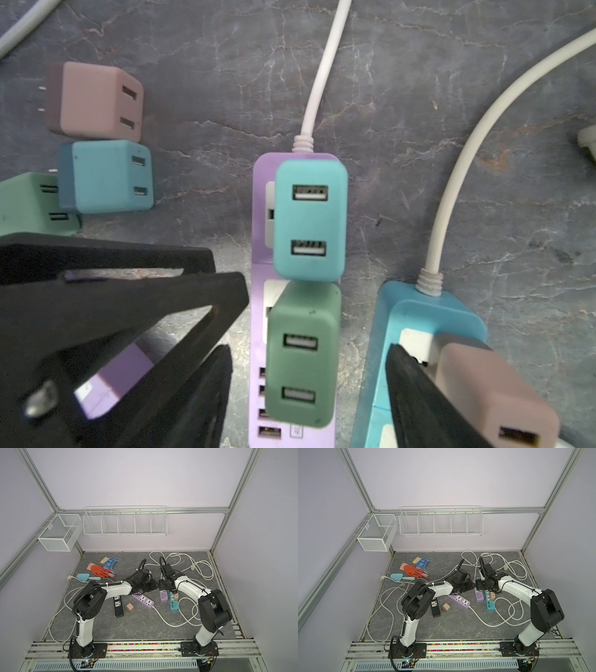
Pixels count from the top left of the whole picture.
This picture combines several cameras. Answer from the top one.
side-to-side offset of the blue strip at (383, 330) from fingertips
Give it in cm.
Something like 4.3 cm to the right.
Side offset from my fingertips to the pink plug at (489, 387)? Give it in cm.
Something like 6.5 cm to the right.
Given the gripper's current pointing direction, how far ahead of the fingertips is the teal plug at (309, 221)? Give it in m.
Looks like 0.016 m.
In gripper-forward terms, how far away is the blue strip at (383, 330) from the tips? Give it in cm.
3.4 cm in the pointing direction.
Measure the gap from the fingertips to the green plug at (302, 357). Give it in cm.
The fingertips are 0.6 cm from the green plug at (302, 357).
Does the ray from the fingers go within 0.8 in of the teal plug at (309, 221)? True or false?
False
